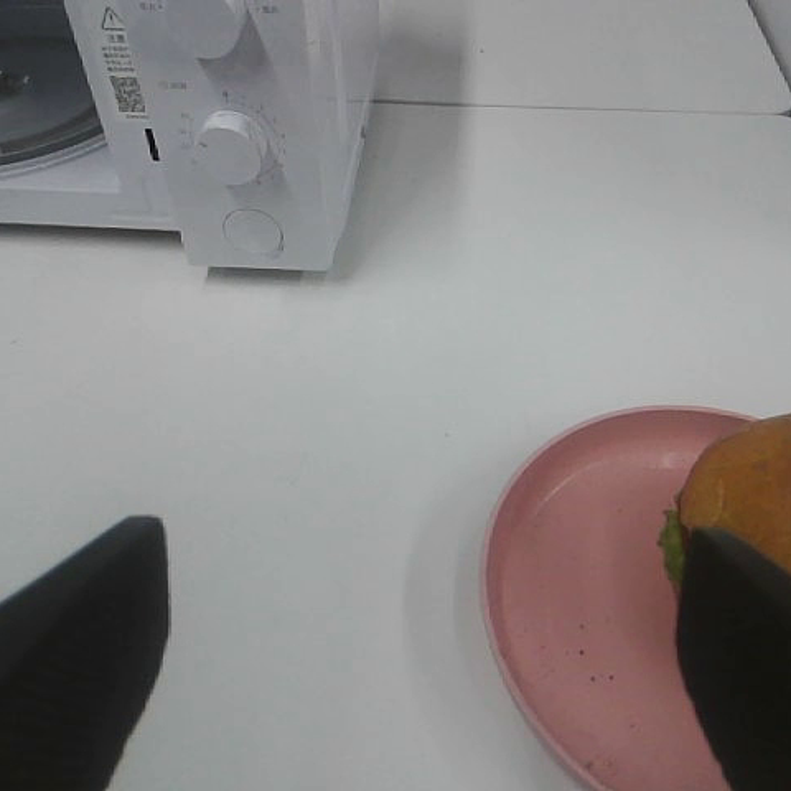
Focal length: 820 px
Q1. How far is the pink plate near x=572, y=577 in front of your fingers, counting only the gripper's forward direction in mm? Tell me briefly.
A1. Something like 219 millimeters.

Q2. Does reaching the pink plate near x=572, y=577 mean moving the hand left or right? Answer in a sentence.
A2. Pretty sure it's right.

